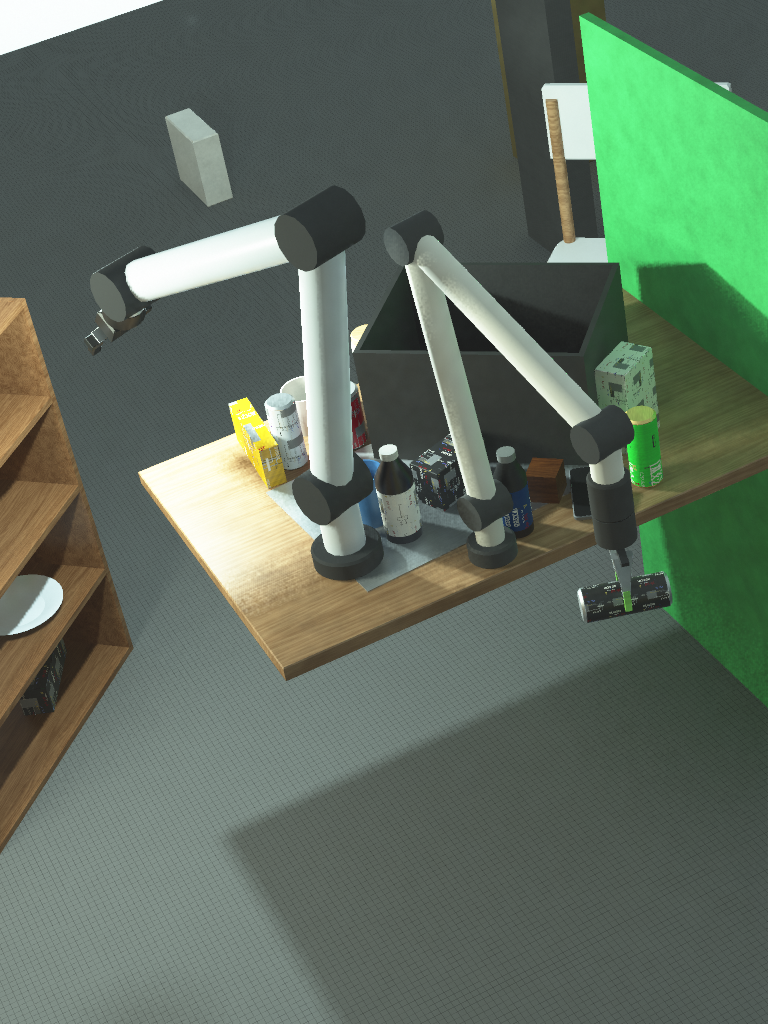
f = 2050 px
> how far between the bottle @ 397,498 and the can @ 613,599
0.47 metres
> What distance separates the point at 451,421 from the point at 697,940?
1.10 metres
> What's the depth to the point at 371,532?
3.36 metres
